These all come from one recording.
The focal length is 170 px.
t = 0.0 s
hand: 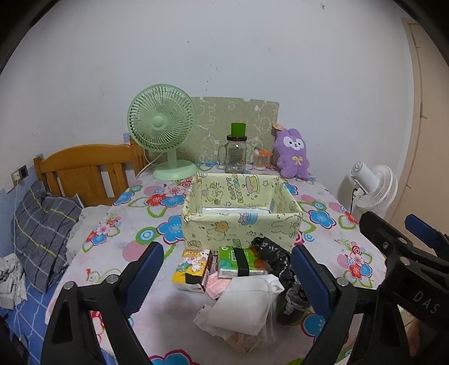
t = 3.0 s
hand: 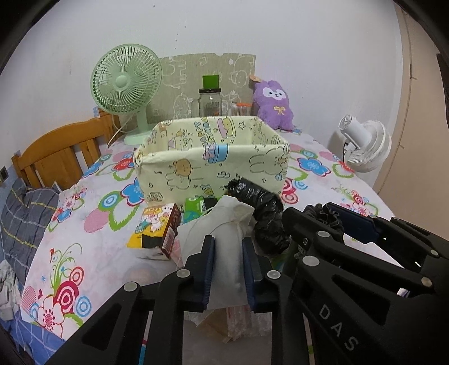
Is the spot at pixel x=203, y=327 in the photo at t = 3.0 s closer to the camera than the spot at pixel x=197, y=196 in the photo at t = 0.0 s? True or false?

true

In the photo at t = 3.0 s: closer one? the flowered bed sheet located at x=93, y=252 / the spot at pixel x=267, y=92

the flowered bed sheet located at x=93, y=252

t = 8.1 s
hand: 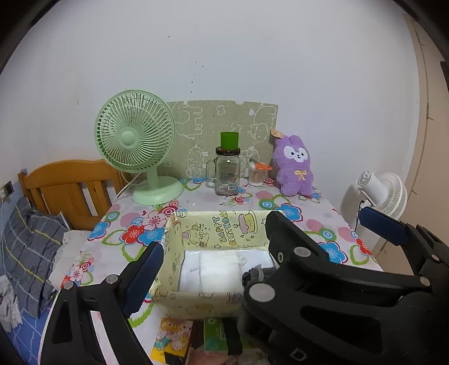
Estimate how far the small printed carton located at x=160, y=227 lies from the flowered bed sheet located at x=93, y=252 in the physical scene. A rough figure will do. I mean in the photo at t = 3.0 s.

0.12 meters

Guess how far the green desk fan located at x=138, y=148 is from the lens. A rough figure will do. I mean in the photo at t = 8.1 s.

0.35 meters

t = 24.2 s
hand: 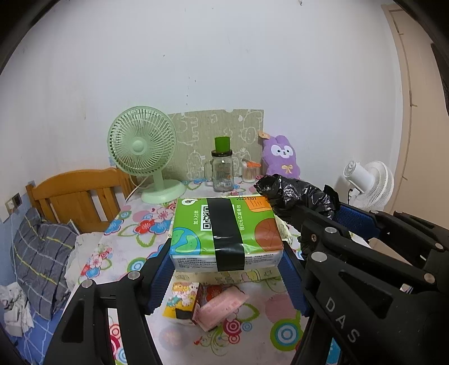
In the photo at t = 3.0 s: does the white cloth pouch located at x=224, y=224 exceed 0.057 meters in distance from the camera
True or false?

true

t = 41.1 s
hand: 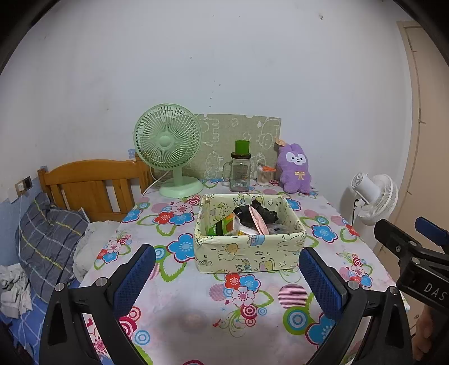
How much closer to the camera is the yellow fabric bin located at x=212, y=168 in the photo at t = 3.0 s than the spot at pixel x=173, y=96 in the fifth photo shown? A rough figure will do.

0.40 meters

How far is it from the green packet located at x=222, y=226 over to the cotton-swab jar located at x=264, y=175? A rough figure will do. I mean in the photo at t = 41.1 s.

0.39 meters

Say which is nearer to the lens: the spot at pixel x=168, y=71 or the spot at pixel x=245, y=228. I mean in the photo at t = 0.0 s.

the spot at pixel x=245, y=228

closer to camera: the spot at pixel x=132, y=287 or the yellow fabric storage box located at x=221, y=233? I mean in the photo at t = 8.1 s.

the spot at pixel x=132, y=287

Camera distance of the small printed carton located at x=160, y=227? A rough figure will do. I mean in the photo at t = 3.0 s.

0.19 meters

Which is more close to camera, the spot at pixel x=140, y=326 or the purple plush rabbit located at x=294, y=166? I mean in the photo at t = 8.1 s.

the spot at pixel x=140, y=326

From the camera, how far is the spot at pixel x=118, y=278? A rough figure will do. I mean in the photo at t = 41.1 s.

0.07 meters

